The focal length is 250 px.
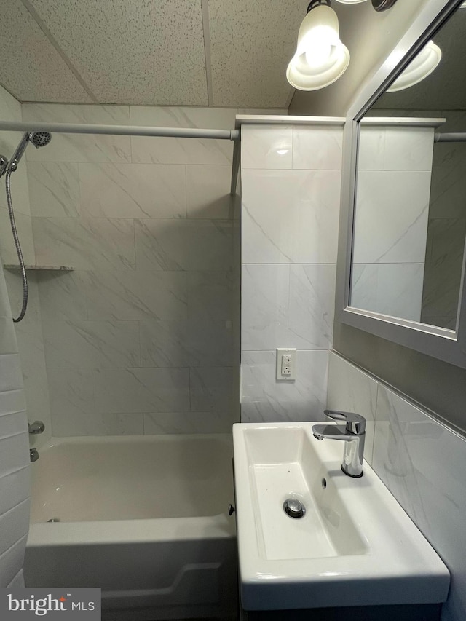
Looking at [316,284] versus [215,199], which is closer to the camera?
[316,284]

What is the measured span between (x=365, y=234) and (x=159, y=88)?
4.40ft

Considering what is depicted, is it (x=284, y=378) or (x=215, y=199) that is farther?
(x=215, y=199)

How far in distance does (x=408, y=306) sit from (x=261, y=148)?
719 mm

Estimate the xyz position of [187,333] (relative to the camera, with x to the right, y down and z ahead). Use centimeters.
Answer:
(-29, 15, 161)

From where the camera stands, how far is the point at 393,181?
0.67 meters

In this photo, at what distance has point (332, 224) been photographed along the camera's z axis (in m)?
0.94

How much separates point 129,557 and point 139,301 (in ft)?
3.90

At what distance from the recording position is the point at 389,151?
0.69 metres

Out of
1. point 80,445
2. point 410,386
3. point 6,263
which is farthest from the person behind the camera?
point 80,445

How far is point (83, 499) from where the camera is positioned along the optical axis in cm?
150

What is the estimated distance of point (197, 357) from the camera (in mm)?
1622

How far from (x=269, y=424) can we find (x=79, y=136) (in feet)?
5.98

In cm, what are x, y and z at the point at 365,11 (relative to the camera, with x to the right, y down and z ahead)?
(40, -89, 74)

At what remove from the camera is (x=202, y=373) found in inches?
64.2

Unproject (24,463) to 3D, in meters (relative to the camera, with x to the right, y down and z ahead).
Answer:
(-0.65, 0.48, 0.78)

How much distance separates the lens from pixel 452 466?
0.45 meters

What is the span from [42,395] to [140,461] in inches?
29.1

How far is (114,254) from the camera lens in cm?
153

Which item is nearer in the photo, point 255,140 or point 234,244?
point 255,140

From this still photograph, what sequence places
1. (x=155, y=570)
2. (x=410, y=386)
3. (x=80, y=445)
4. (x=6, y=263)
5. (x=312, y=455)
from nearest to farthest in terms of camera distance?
(x=410, y=386) → (x=312, y=455) → (x=155, y=570) → (x=6, y=263) → (x=80, y=445)

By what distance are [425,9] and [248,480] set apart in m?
1.15

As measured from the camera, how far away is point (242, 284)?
37.6 inches
